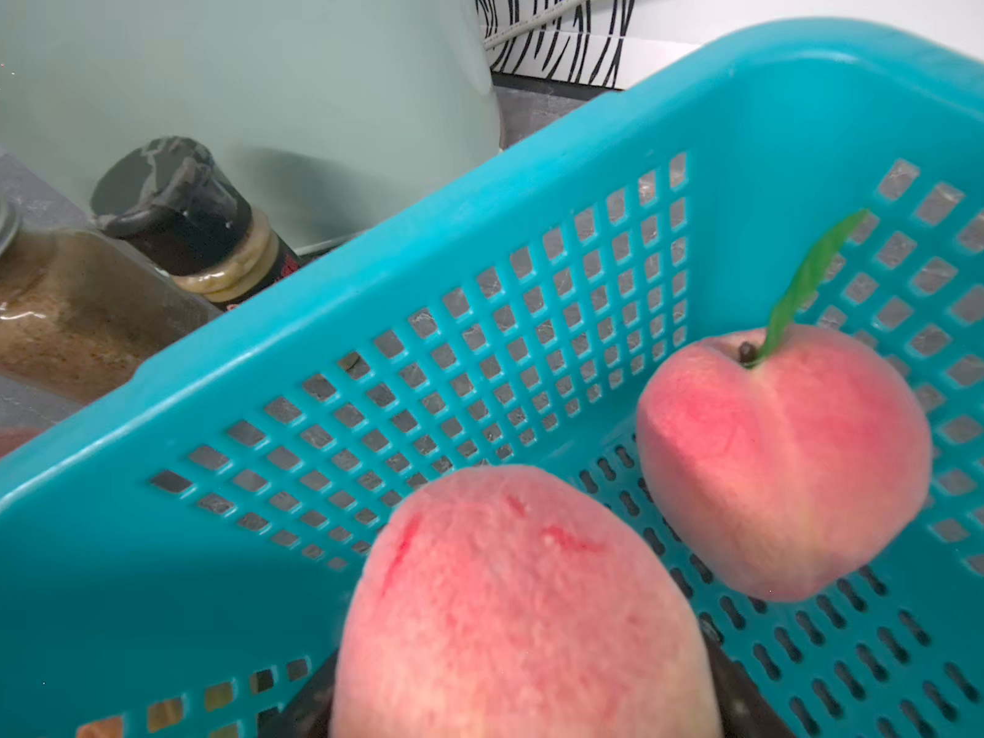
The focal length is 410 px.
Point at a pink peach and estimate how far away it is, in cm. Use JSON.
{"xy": [524, 607], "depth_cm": 6.3}
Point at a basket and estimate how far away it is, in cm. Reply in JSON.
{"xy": [75, 607], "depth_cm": 9.8}
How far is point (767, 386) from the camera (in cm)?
10.4
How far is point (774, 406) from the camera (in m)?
0.10
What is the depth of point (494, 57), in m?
0.34
